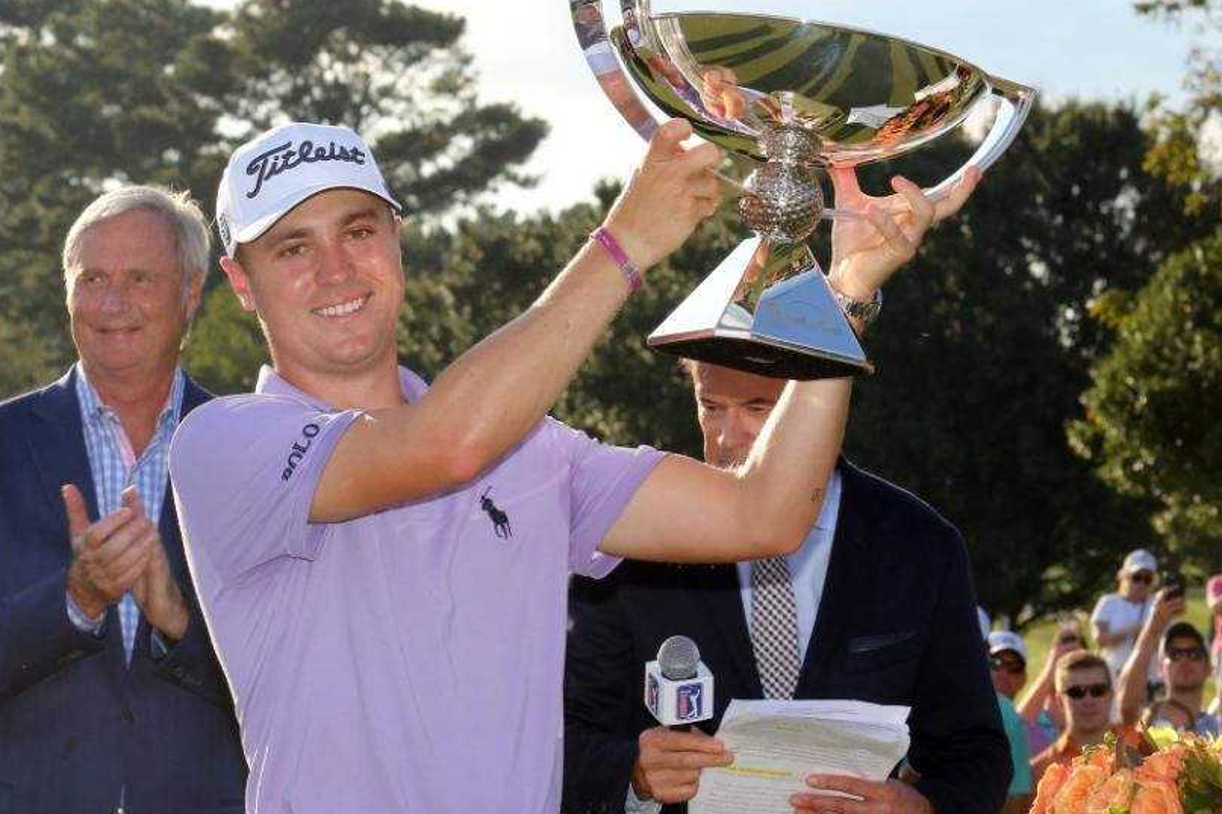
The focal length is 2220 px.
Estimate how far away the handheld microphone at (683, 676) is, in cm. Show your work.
Edges: (678, 635), (678, 727)
True span parallel to the image plane ≈ 16.7 cm
Span in the image = 727 - 635 = 92 px
Distance from the camera = focal length * true span / span in the image = 2220 * 16.7 / 92 = 403.0 cm
